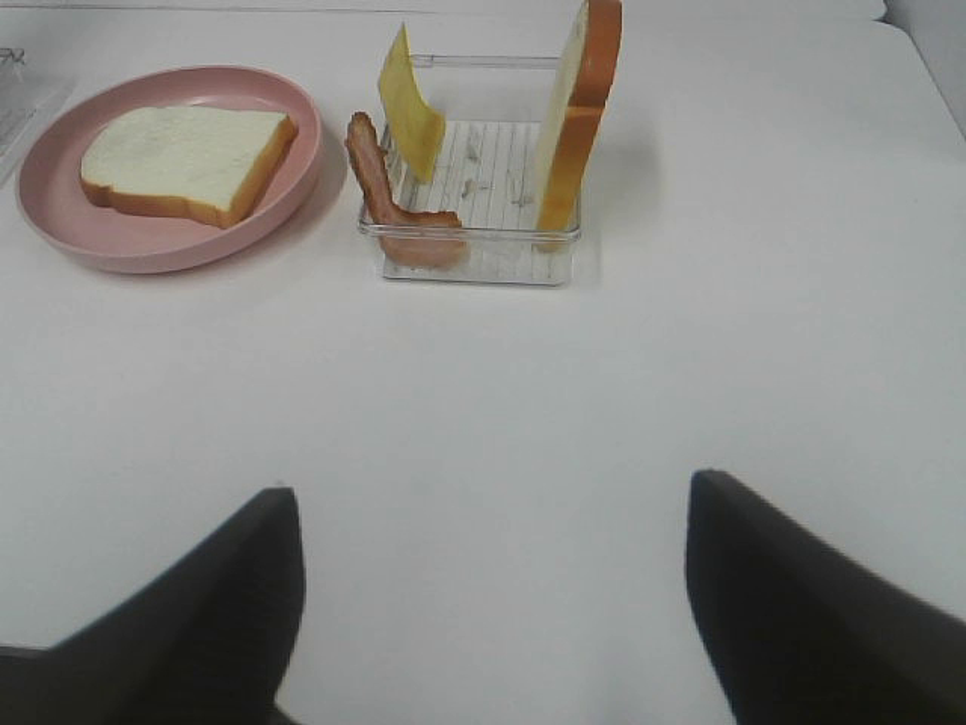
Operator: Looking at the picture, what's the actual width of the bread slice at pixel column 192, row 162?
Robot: About 12.8 cm across.
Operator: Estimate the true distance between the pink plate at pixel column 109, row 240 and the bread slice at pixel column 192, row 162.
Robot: It comes to 7.5 cm.
